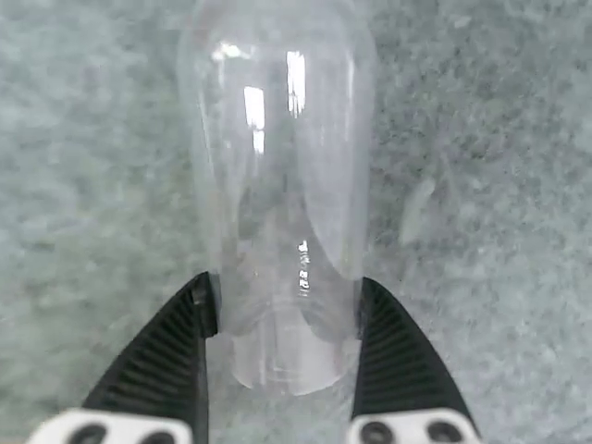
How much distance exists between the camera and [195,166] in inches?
5.95

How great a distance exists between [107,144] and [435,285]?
139 millimetres

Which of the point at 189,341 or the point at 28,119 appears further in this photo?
the point at 28,119

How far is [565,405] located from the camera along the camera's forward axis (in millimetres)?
199

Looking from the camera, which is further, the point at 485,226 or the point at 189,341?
the point at 485,226

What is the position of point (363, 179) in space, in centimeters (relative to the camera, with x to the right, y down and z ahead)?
(2.3, -1.6, 16.0)

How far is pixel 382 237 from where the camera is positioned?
0.17m

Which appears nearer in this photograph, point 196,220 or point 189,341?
point 189,341

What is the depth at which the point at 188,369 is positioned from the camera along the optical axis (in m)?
0.10

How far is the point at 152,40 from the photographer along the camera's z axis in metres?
0.14

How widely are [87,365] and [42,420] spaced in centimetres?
3.7

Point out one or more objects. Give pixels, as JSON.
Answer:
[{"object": "clear bottle", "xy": [278, 166]}]

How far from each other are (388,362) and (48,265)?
136 mm

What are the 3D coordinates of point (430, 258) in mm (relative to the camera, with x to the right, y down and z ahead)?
(52, 15, 171)

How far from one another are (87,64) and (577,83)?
17.5 cm

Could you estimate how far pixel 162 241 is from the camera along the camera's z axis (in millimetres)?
161

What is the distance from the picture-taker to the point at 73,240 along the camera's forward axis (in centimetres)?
15.9

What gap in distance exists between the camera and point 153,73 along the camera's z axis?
0.472 feet
